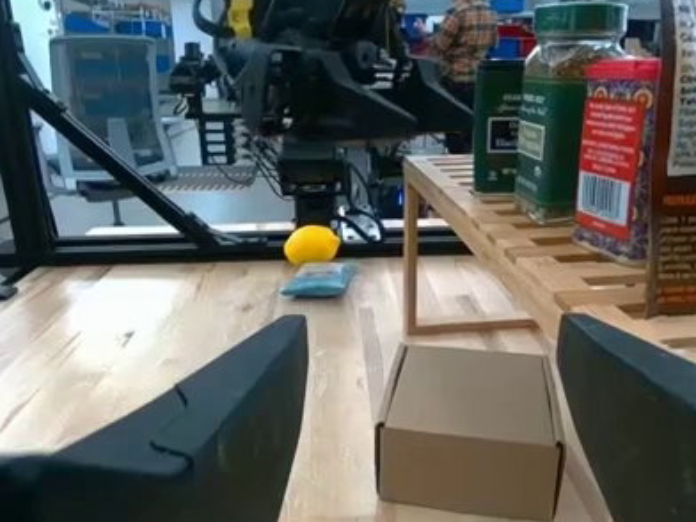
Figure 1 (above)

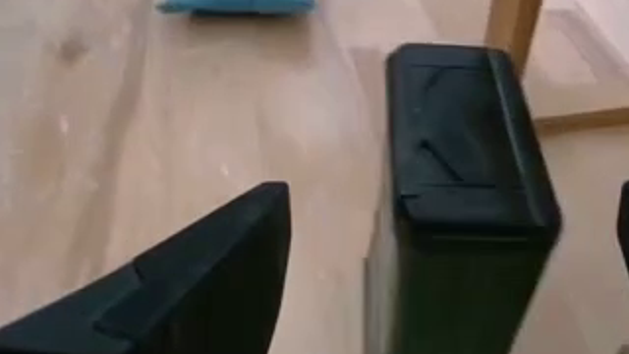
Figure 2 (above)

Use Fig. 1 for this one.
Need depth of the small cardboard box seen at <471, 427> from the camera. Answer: The depth of the small cardboard box seen at <471, 427> is 32.3 centimetres.
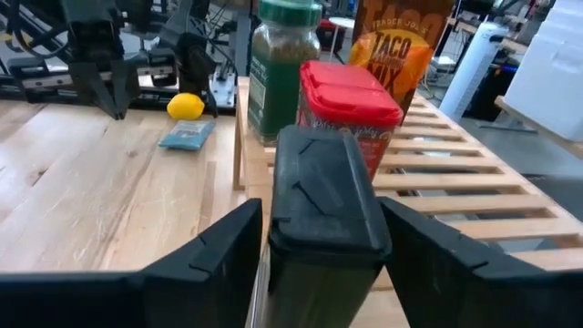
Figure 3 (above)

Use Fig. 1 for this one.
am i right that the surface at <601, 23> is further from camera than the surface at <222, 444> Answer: Yes
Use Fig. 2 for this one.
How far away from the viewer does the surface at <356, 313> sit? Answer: The estimated depth of the surface at <356, 313> from the camera is 19.0 centimetres.
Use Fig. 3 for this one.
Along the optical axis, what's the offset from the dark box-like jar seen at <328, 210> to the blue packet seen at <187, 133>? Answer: From the viewpoint, the blue packet seen at <187, 133> is farther than the dark box-like jar seen at <328, 210> by approximately 43.5 centimetres.
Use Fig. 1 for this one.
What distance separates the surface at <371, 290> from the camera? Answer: Measured from the camera, the surface at <371, 290> is 65.9 centimetres away.
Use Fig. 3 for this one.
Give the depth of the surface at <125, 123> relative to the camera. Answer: The z-distance from the camera to the surface at <125, 123> is 54.8 centimetres.
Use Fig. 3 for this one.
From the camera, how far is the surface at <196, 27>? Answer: The picture puts the surface at <196, 27> at a depth of 52.8 centimetres.
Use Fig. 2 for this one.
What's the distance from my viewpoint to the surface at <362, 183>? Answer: The distance from the camera to the surface at <362, 183> is 22.8 centimetres.
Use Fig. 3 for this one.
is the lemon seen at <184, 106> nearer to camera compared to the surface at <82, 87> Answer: No
